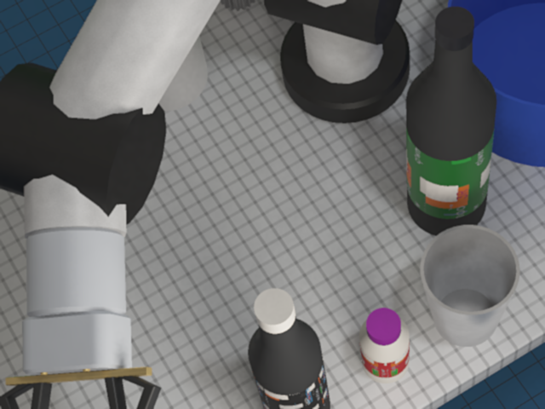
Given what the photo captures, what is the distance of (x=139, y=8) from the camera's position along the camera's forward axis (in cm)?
94.2

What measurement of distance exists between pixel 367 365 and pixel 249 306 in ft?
0.441

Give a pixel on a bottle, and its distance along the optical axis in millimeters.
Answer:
(450, 130), 1110 millimeters

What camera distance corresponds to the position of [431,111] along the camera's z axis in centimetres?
110.6

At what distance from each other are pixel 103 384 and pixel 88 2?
1390 millimetres

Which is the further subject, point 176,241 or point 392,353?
point 176,241

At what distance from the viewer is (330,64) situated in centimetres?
130.2

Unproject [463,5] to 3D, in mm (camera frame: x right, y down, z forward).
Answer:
(188, -195, 1322)

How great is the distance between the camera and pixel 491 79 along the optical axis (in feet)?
4.433

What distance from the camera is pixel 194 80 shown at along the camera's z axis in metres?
1.353

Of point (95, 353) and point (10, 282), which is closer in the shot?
point (95, 353)

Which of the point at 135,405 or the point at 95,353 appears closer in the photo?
the point at 95,353

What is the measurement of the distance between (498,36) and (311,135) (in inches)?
8.62

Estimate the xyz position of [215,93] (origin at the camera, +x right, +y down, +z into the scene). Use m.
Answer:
(-0.059, -0.114, 1.379)

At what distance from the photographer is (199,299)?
50.23 inches

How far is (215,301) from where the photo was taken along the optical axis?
1.273 metres

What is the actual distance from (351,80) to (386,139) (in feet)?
0.224

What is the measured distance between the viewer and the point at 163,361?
4.103 feet
